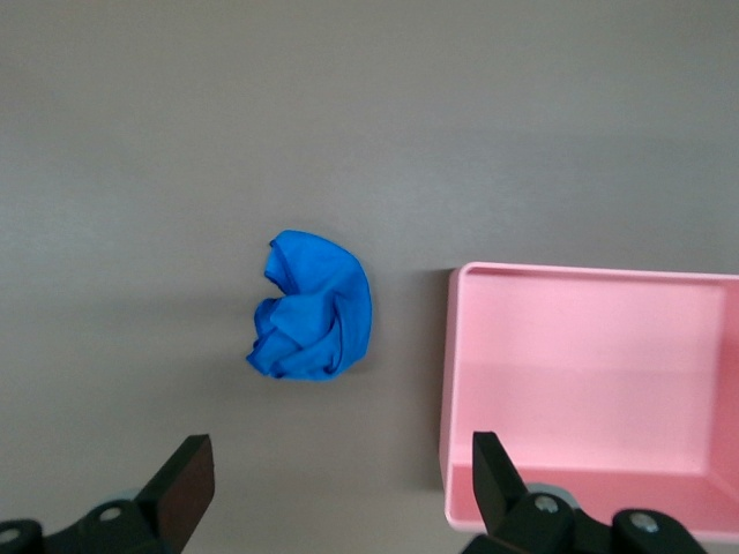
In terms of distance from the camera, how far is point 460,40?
0.470 metres

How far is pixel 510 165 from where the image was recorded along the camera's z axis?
48.0cm

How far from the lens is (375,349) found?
500 millimetres

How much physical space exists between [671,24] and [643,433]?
0.444m

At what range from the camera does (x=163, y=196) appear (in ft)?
1.596

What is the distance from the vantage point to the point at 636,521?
0.096 meters

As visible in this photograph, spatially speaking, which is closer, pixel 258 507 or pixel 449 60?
pixel 449 60

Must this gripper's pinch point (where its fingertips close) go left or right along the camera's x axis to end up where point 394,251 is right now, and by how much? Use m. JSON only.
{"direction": "right", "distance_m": 0.035}

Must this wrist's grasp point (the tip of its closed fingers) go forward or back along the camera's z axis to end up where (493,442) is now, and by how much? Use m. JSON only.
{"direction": "back", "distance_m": 0.025}

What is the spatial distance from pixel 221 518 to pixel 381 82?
52.5 centimetres

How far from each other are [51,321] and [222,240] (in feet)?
0.709

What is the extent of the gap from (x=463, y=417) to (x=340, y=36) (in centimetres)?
43.6

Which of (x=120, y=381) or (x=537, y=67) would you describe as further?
(x=120, y=381)

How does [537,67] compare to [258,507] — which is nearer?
[537,67]

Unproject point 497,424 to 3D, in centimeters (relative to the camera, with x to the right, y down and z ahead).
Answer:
(14.0, 16.4, 50.1)

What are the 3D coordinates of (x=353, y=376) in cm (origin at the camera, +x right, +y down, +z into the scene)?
(-2.1, 11.0, 50.3)

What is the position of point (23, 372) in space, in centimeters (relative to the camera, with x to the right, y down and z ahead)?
(-39.6, 10.6, 50.3)

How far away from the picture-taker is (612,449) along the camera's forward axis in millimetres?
501

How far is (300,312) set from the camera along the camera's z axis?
457 millimetres

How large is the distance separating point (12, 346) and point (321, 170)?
15.87 inches

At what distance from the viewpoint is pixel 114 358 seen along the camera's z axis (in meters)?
0.501

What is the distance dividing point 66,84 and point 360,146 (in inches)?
12.78

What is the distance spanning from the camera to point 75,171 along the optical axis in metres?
0.485

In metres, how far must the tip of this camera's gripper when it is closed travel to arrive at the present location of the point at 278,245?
0.334

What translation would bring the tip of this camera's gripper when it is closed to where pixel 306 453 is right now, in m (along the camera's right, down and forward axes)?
(-0.064, 0.140, 0.345)
